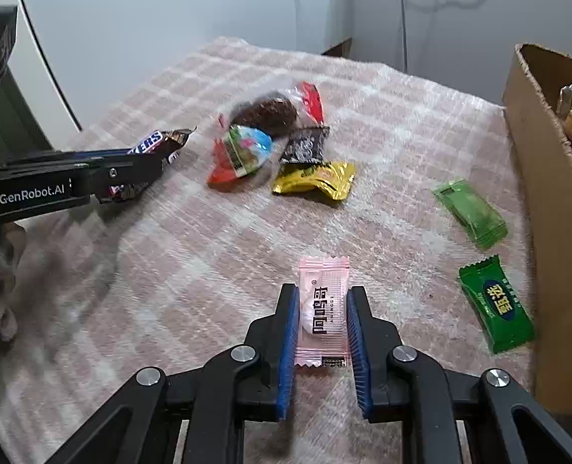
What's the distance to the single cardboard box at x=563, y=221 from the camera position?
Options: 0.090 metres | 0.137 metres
0.090 metres
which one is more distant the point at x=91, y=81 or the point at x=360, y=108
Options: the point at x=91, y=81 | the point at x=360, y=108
the point at x=91, y=81
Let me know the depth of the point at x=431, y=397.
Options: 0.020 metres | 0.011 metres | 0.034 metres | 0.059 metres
0.059 metres
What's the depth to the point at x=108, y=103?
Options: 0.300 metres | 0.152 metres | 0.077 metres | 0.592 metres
0.300 metres
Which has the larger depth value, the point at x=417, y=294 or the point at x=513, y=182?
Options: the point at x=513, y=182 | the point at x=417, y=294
the point at x=513, y=182
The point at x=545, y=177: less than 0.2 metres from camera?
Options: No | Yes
Yes
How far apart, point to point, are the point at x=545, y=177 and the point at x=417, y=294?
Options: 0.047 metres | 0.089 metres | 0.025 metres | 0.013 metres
0.089 metres
